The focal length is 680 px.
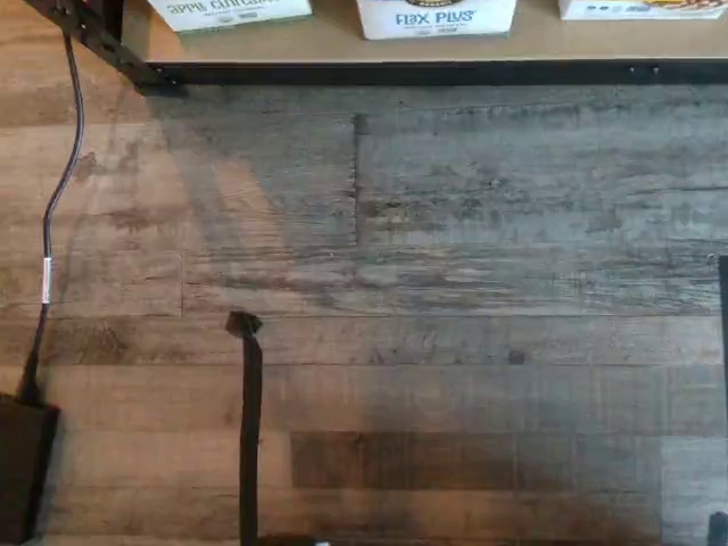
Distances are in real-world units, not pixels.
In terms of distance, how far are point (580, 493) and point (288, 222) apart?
383 millimetres

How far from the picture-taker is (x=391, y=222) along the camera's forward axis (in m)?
0.674

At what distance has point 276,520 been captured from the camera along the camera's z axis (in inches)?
26.69

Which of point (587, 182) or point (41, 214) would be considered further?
point (41, 214)

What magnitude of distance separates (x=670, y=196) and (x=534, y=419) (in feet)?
0.808

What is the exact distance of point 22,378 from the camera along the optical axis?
2.319 ft

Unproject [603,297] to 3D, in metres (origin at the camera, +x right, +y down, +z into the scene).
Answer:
(0.218, 0.011, 0.652)

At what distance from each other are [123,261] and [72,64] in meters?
0.209

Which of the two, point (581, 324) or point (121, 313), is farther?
point (121, 313)

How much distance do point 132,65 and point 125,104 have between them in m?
0.092

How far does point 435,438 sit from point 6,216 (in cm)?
49.4

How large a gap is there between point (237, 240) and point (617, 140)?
0.382 meters

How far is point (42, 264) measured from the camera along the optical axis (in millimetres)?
710

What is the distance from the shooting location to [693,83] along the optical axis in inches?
25.49

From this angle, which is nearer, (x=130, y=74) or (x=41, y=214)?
(x=130, y=74)

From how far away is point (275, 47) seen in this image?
609 millimetres

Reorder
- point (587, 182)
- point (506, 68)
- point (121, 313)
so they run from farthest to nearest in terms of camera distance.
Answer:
point (121, 313) > point (587, 182) > point (506, 68)

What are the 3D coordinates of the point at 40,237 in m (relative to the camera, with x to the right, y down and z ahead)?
(-0.343, -0.050, 0.711)

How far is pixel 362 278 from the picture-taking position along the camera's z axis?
675 millimetres

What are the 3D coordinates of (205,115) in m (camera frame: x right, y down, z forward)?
(-0.170, -0.172, 0.696)

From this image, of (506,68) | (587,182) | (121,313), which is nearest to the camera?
(506,68)

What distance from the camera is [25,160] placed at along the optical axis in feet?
2.344

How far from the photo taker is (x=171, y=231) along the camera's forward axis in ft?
2.284
